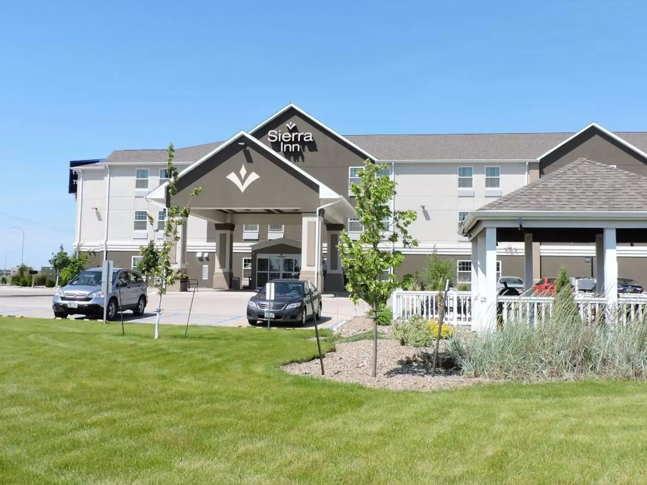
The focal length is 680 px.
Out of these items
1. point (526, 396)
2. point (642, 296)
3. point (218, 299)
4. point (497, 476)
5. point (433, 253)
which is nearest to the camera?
point (497, 476)

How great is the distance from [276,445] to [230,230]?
36877 millimetres

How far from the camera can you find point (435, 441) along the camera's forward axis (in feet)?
22.8

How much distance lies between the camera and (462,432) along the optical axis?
733 cm

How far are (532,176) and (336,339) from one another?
30.1 m

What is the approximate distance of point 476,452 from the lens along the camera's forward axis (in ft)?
21.5

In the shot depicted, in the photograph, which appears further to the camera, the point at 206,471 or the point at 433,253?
the point at 433,253

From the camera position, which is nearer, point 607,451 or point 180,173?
point 607,451

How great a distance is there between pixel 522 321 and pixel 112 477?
26.2 ft

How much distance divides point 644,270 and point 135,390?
130ft

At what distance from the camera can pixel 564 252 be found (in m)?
42.8

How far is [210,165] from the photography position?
125 feet

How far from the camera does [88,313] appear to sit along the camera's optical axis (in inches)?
880

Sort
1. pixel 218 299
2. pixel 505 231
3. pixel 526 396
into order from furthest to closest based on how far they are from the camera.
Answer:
pixel 218 299, pixel 505 231, pixel 526 396

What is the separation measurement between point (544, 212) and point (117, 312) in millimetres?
14858

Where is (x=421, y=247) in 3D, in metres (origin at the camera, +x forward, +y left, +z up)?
(43.73, -6.30, -0.29)

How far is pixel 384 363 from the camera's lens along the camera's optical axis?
13.0 meters

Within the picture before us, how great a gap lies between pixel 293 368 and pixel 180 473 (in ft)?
21.1

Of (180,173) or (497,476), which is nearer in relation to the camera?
(497,476)

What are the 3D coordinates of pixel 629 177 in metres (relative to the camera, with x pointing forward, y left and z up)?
(16.44, -7.44, 1.59)

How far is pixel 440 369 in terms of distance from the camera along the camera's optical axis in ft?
39.3

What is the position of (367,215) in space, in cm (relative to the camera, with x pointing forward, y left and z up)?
(1124, -74, 44)

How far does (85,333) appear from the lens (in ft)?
54.2
